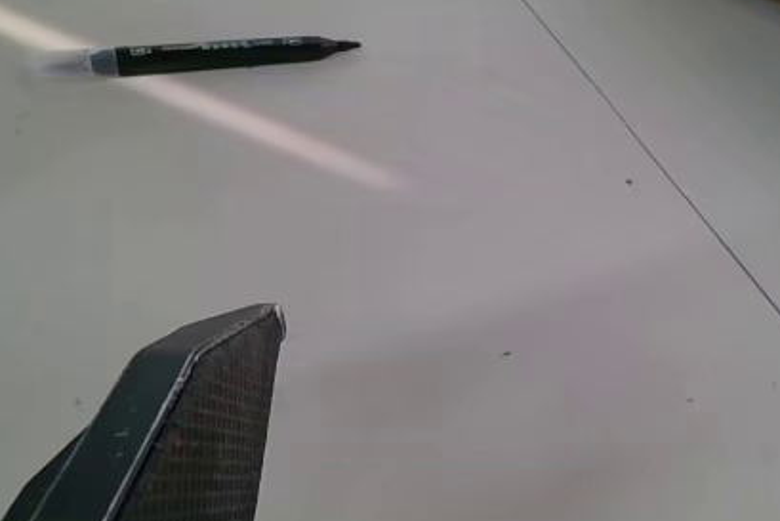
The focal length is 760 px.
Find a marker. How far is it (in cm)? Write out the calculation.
Position in the image: (237, 52)
Edges: (40, 66), (355, 48)
Span in the image = √((355 - 40)² + (66 - 48)²) = 316 px
True span ≈ 13.6 cm
Distance = focal length · true span / span in the image = 760 · 13.6 / 316 = 32.7 cm
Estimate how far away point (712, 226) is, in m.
0.334
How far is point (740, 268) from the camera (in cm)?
32.1
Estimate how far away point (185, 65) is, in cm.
32.4
